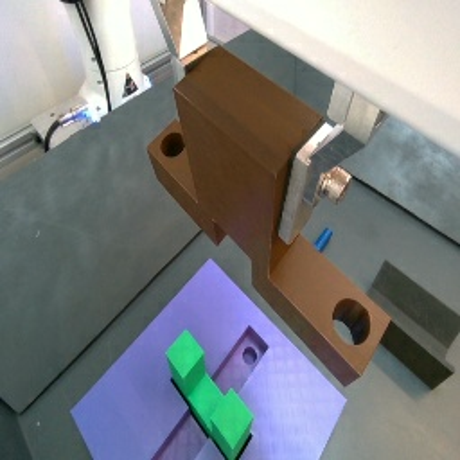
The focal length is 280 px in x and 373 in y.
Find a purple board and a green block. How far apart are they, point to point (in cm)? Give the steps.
Purple board: at (135, 410), depth ≈ 32.5 cm
Green block: at (185, 358), depth ≈ 30.1 cm
Difference in the image plane ≈ 8.3 cm
Depth difference = 32.5 − 30.1 = 2.4 cm
Straight-line distance = √(difference in the image plane² + depth difference²) = √(8.3² + 2.4²) = 8.6 cm
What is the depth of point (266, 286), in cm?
19.1
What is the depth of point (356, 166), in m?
0.60
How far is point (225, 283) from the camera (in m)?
0.41
